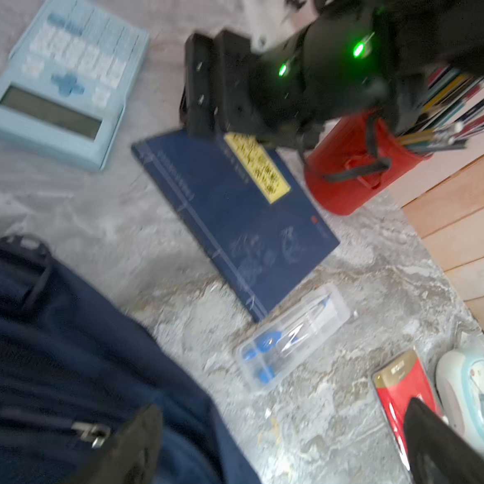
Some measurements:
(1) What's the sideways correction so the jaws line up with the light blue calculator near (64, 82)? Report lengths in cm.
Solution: 17.2 cm to the left
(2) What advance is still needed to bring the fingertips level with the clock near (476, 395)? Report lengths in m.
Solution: 0.153 m
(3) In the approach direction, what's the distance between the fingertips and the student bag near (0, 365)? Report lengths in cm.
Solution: 3.2 cm
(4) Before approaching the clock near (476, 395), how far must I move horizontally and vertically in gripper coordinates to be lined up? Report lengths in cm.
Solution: 22.7 cm to the right, 18.9 cm down
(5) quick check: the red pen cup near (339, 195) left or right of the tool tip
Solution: right
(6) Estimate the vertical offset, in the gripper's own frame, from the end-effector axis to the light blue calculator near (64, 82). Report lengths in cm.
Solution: 10.4 cm up
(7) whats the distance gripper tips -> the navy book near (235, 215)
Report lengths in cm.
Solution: 20.5 cm
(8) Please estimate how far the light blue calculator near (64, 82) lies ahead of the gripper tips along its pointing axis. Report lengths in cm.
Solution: 20.0 cm
